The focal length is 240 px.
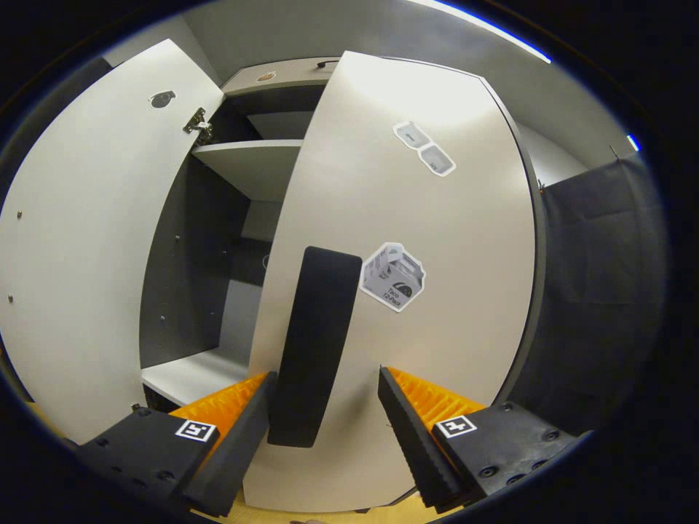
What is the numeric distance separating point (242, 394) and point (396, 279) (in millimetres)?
132

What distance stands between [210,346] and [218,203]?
37.3 centimetres

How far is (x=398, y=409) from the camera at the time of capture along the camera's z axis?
96mm

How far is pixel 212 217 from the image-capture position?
1.273 feet

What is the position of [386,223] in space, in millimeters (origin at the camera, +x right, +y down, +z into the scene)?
(27, -32, 166)

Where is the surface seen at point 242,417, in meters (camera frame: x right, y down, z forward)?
(-0.048, 0.083, 0.077)

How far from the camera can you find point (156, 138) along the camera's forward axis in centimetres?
18.9

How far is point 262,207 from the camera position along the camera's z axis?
0.515m

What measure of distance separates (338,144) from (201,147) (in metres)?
0.279

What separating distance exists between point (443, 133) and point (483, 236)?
11.6 cm

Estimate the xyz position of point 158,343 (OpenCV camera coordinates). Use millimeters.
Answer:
(-327, 162, 277)

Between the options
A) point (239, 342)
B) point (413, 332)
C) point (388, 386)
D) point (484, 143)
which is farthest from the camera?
point (239, 342)

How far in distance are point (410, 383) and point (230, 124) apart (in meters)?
0.526

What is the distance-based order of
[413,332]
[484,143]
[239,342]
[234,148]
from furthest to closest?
[239,342]
[234,148]
[484,143]
[413,332]

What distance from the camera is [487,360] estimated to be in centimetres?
16.4

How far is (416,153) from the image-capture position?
174 mm

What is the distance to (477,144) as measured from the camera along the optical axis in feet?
0.594

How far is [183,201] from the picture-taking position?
297mm

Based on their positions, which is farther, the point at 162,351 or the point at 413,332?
the point at 162,351

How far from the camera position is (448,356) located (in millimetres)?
162

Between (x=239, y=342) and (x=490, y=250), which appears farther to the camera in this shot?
(x=239, y=342)

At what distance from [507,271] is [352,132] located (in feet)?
0.632

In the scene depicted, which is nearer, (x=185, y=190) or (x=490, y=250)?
(x=490, y=250)
